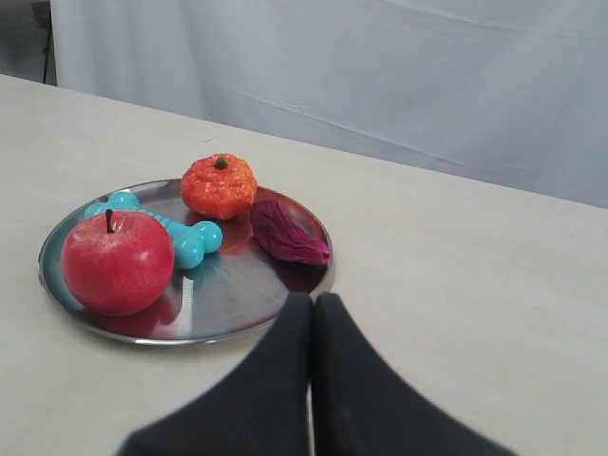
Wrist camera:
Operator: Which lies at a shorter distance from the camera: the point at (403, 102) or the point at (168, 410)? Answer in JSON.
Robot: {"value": "point at (168, 410)"}
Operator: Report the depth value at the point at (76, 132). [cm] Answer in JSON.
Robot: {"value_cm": 68.1}
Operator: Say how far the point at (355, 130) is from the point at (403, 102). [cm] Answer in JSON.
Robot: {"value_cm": 12.5}
